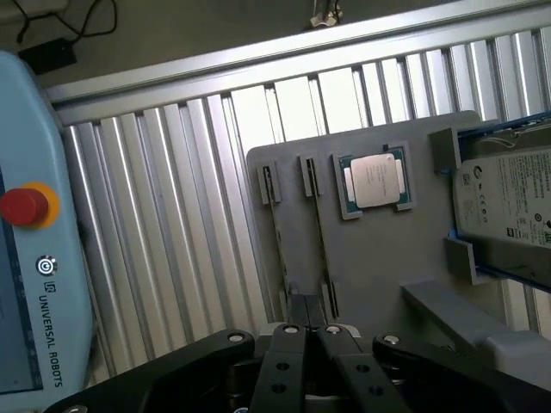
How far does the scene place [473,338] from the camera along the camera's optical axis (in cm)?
18.9

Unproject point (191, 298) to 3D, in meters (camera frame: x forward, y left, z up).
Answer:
(0.314, 0.077, -0.081)

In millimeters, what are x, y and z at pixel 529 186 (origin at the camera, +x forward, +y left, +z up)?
(205, -155, 15)

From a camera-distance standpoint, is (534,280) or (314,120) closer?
(534,280)

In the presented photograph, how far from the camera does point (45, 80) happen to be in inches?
44.67

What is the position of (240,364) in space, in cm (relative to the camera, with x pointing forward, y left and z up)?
(9.9, 1.0, -4.5)

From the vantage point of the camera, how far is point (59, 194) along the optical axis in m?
0.268

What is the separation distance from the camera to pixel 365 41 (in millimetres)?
300

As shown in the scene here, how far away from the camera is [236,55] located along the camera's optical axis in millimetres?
298

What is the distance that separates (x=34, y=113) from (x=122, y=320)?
0.193 m

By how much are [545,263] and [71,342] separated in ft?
1.147

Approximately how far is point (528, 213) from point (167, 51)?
3.855 feet

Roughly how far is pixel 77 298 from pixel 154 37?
3.580 feet

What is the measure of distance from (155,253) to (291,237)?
0.126 meters

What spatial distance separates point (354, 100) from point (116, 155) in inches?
8.68

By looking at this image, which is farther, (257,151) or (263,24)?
(263,24)

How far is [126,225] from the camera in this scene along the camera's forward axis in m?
0.311

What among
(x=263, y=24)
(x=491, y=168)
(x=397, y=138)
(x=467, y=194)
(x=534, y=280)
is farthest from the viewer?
(x=263, y=24)

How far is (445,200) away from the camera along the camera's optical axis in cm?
29.8

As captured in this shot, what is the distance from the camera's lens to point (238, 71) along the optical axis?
0.993 feet

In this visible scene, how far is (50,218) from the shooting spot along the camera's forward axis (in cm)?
26.8

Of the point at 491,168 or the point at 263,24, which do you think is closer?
the point at 491,168

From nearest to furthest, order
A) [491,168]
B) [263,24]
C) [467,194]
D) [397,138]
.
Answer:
1. [491,168]
2. [467,194]
3. [397,138]
4. [263,24]
